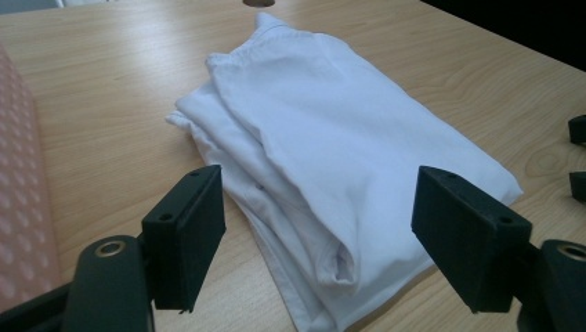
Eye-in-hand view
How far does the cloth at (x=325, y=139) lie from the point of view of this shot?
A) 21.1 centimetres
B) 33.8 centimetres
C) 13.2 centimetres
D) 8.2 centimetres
A)

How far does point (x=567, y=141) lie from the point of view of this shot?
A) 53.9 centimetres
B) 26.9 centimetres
B)

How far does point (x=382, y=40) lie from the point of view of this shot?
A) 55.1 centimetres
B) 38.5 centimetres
B)

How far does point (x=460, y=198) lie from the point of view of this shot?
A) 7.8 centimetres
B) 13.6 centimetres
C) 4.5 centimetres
A)

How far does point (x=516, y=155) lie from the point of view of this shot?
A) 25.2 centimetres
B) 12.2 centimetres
A)

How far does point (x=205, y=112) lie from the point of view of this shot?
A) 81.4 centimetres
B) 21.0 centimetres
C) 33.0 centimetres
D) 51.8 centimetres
B)

